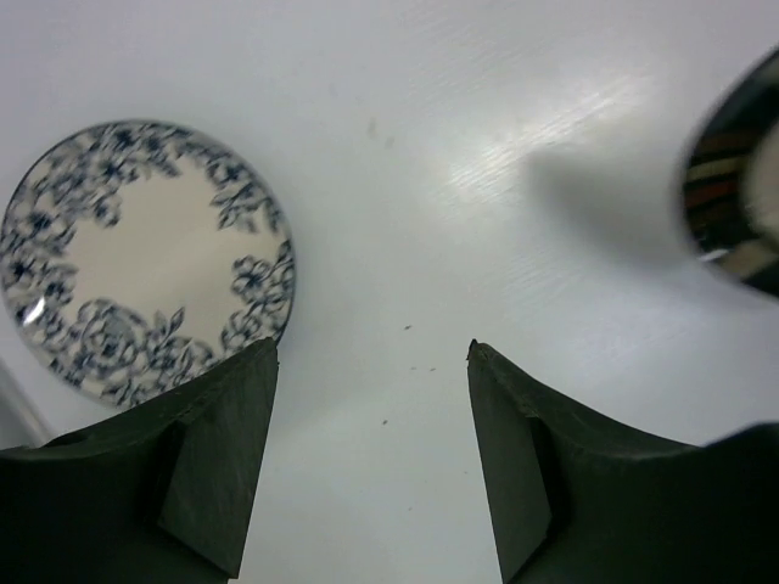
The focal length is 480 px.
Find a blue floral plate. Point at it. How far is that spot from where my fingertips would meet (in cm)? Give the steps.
Where the fingertips would meet: at (372, 352), depth ≈ 14.9 cm
Blue floral plate: at (147, 258), depth ≈ 36.4 cm
Forward = object depth - fingertip depth = 36.4 - 14.9 = 21.5 cm
Right of the fingertips ≈ -18.2 cm
Down from the fingertips ≈ -4.5 cm
Straight-line distance = sqrt(forward^2 + right^2 + down^2) = sqrt(21.5^2 + (-18.2)^2 + (-4.5)^2) = 28.5 cm
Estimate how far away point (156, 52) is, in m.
0.35
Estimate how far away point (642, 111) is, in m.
0.36
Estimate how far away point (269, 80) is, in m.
0.35
